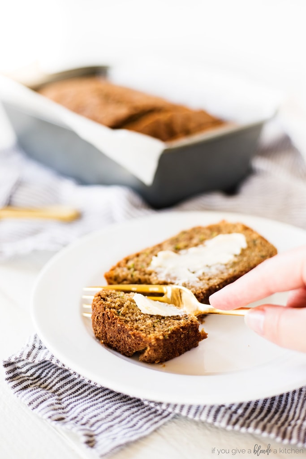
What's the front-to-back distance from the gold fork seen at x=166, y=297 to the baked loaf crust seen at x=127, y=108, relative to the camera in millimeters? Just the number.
172
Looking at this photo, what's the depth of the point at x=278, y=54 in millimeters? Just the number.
719
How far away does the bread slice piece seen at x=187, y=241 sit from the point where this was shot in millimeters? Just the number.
471
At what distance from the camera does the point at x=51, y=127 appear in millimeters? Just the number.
581
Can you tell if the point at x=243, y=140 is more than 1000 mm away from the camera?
no
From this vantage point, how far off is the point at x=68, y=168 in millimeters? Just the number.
604
